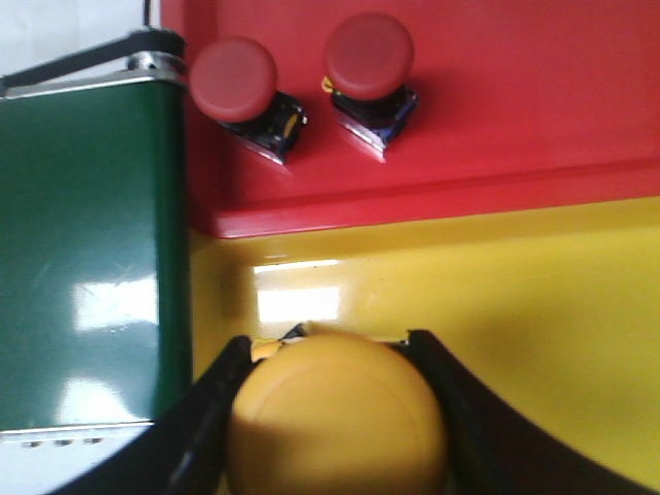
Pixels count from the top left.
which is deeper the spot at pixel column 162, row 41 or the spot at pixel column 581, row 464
the spot at pixel column 162, row 41

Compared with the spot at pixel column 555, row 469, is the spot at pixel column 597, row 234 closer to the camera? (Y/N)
N

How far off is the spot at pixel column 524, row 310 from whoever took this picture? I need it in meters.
approx. 0.266 m

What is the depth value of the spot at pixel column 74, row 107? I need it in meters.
approx. 0.232 m

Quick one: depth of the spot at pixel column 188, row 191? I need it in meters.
approx. 0.240 m

